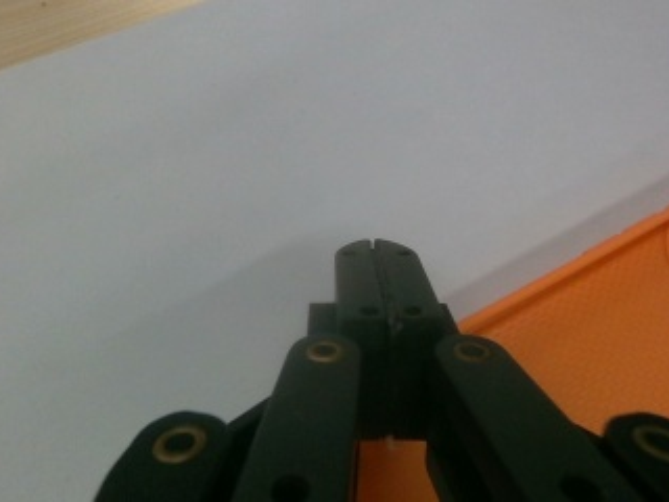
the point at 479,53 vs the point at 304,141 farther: The point at 479,53.
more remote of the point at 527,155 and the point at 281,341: The point at 527,155.
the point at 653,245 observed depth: 126 mm.
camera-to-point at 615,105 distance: 154 mm.
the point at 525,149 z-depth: 143 mm.
